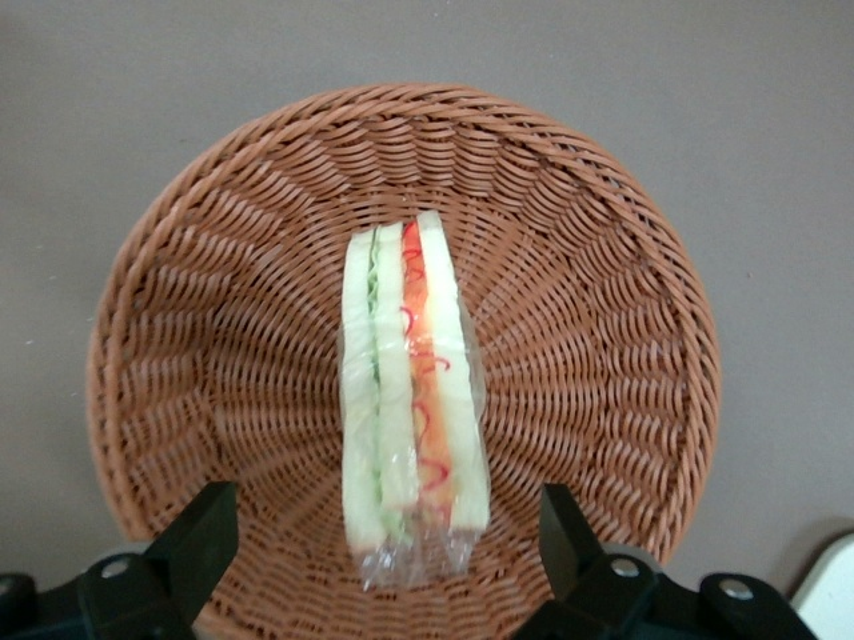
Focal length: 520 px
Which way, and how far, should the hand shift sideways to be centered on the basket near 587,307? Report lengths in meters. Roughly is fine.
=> 0.10 meters to the right.
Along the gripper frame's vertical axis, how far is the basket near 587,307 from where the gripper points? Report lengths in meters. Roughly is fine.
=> 0.04 meters up.
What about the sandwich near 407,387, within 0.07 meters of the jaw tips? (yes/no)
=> yes
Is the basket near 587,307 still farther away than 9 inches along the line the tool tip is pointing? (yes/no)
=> no
